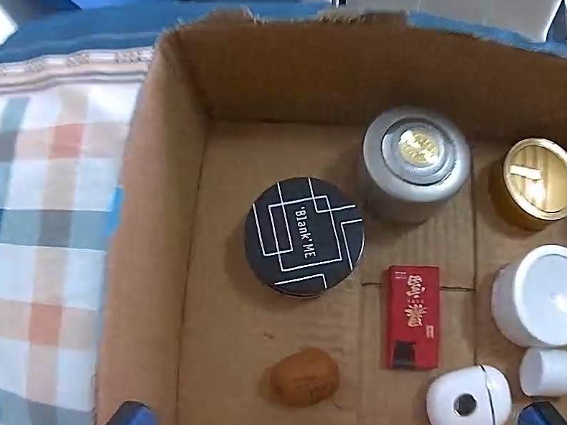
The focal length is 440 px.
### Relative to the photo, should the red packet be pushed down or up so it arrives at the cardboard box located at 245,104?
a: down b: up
b

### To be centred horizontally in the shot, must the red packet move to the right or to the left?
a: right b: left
b

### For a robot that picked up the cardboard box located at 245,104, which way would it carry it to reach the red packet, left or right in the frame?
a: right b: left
a

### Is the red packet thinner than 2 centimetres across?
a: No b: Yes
a

